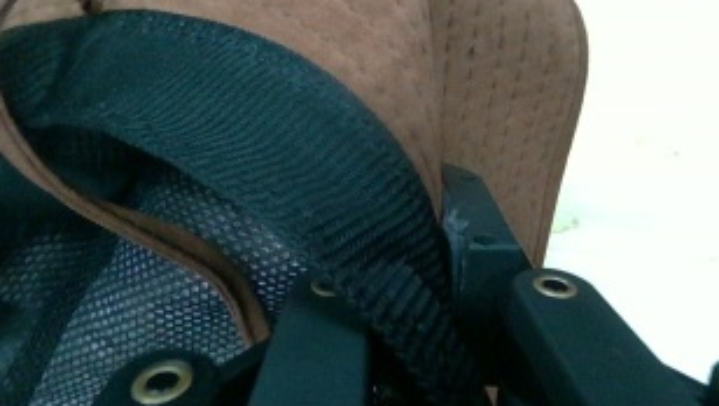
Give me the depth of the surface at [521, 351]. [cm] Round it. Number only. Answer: 7
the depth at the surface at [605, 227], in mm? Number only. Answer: 256
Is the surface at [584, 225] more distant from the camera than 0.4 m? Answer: no
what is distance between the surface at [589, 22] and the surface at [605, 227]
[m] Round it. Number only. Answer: 0.17
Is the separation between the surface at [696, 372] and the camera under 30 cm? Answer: yes
